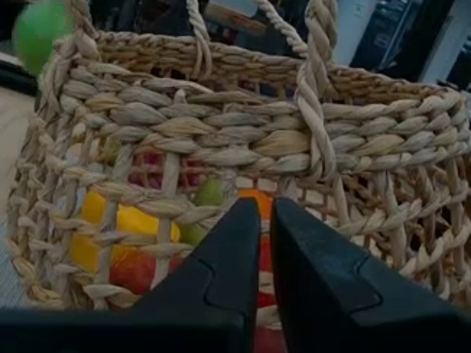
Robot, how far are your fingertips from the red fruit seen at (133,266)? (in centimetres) 8.3 cm
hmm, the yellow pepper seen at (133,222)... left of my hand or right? left
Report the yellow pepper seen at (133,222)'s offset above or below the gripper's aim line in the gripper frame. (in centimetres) down: 3.2 cm
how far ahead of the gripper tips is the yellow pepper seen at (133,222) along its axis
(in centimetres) 5.8 cm
